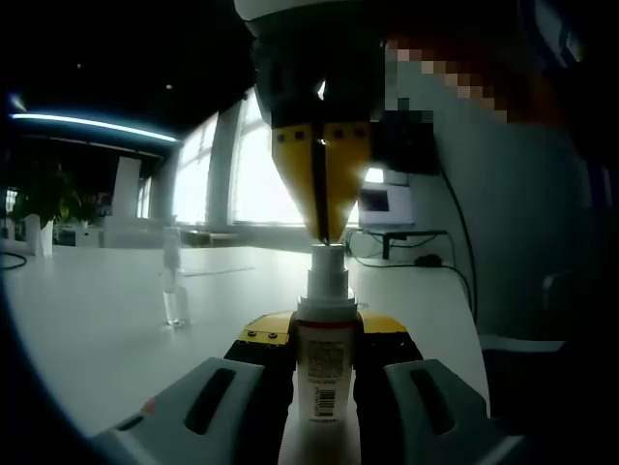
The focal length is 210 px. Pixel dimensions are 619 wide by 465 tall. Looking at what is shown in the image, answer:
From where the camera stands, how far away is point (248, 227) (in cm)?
198.9

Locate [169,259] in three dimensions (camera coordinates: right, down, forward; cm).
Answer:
(-17.2, 4.2, 19.6)

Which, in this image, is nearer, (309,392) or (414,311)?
(309,392)

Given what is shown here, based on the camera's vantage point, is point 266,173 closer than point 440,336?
No

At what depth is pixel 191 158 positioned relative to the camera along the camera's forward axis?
300.1 centimetres

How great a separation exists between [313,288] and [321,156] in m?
0.06

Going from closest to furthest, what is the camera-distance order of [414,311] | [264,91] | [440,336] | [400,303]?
[264,91], [440,336], [414,311], [400,303]

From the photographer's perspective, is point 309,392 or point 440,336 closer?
point 309,392

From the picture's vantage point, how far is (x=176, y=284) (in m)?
0.20

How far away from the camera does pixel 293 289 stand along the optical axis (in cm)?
41.2

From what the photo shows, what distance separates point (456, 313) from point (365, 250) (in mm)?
959

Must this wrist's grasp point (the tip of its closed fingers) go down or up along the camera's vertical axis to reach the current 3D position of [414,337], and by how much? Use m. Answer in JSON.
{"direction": "down", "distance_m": 0.077}

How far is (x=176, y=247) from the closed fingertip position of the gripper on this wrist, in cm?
18.3

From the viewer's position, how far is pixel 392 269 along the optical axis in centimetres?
61.1

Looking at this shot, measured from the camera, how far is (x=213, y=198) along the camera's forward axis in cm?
239.8

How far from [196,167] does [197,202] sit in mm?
645

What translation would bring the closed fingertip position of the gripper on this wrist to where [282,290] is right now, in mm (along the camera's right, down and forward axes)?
(-63, 84, 275)

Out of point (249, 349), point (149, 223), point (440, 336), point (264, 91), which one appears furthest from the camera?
point (149, 223)

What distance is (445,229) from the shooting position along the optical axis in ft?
3.22

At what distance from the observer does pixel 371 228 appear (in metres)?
0.96

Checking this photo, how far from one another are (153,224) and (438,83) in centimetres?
198.8

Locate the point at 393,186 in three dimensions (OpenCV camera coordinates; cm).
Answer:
(42.4, -20.1, 105.0)

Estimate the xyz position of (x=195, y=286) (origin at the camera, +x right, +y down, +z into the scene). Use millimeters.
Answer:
(-248, 130, 362)

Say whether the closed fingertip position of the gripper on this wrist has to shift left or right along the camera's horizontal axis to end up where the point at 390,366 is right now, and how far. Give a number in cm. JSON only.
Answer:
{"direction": "right", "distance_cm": 2.8}

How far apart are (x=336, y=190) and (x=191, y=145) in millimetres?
3964

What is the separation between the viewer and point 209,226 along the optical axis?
2402 millimetres

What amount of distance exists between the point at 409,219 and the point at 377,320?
1.05 metres
